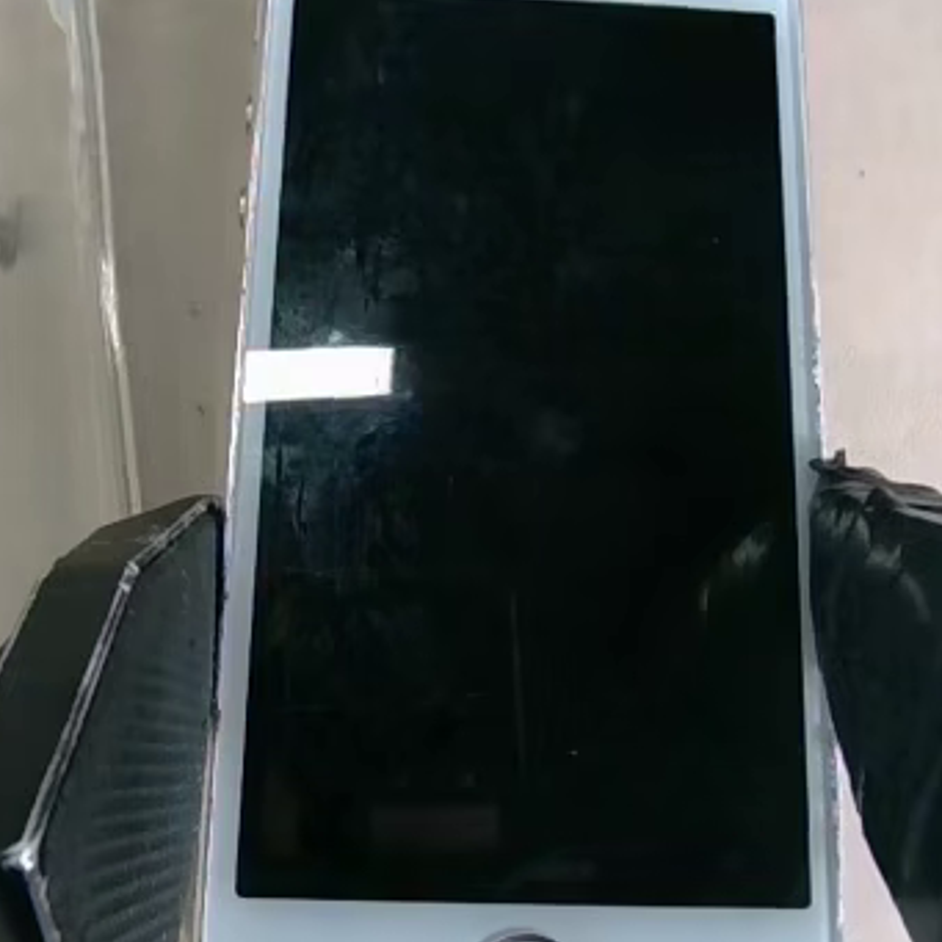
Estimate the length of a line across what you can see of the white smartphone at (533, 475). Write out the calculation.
Physical size ≈ 5.4 cm
Endpoints: (230, 475), (813, 475)
Apparent size = 813 - 230 = 583 px
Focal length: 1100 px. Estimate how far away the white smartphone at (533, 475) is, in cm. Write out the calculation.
Depth = focal length · physical size / apparent size = 1100 · 5.4 / 583 = 10.2 cm
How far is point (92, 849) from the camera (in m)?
0.065
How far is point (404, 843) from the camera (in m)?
0.092
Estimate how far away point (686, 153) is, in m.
0.110
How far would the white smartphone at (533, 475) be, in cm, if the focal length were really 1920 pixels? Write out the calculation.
Depth = focal length · physical size / apparent size = 1920 · 5.4 / 583 = 17.8 cm
